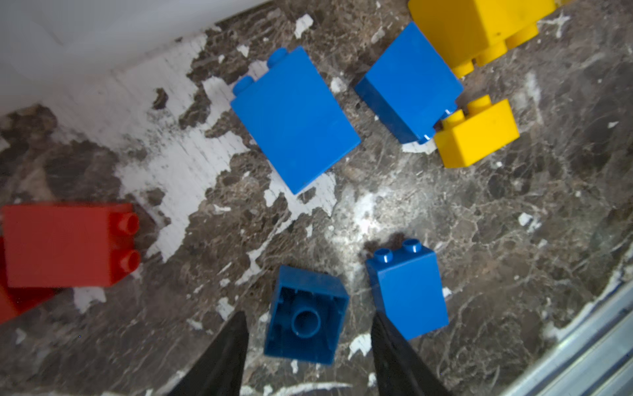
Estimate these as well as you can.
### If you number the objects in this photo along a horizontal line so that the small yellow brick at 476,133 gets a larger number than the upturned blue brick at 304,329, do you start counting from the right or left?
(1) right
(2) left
(2)

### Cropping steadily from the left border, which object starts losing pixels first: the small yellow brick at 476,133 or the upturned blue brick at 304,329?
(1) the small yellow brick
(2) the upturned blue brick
(2)

